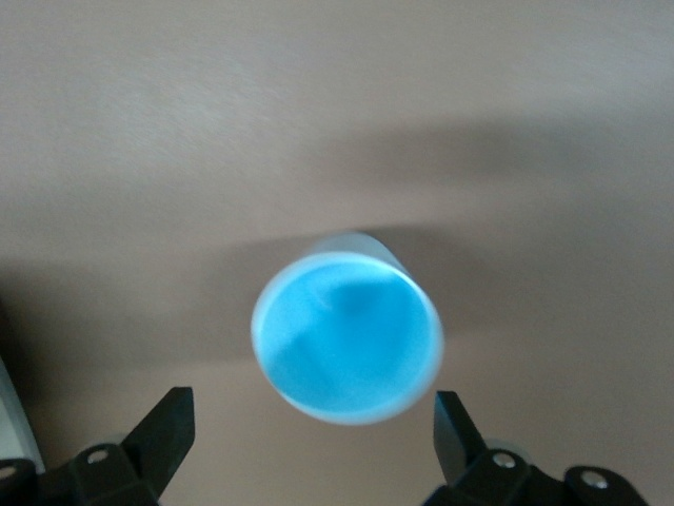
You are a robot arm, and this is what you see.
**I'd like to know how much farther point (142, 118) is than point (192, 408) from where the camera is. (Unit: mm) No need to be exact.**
70

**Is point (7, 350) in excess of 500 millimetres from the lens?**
no

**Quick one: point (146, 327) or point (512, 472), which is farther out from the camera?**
point (146, 327)

